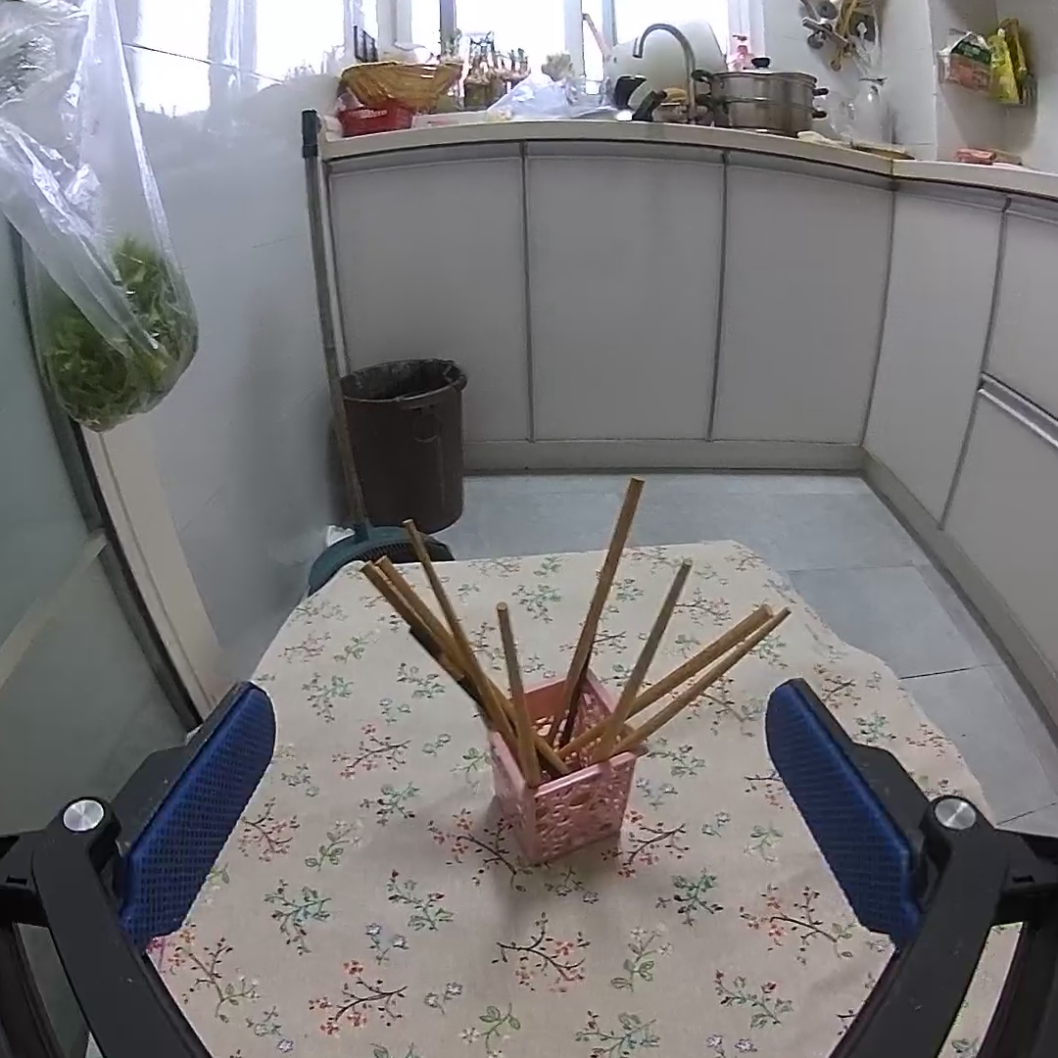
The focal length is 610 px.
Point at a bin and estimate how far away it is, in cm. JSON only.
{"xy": [403, 439], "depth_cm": 106.4}
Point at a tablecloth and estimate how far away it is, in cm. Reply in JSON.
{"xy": [427, 948], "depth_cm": 29.7}
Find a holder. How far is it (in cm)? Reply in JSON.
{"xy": [566, 782], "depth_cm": 30.2}
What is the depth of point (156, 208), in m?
0.253
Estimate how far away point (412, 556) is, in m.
0.997
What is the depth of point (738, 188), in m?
1.030
